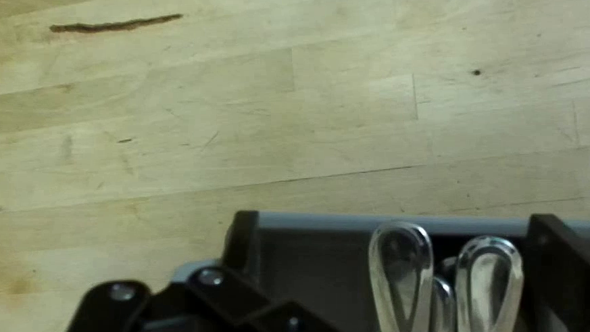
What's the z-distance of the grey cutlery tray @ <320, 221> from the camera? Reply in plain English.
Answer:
The camera is 0.207 meters from the grey cutlery tray @ <320, 221>.
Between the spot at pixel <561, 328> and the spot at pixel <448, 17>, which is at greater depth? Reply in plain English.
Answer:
The spot at pixel <448, 17> is farther.
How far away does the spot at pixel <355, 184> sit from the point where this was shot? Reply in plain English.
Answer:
It's roughly 0.249 meters from the lens.
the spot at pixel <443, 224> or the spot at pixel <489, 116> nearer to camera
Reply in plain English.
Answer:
I'd say the spot at pixel <443, 224>.
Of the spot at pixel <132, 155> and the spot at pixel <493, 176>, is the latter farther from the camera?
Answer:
no
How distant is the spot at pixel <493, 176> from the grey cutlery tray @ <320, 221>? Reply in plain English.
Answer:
Just about 0.091 meters.
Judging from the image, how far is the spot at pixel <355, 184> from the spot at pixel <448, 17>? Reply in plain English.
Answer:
~0.095 meters
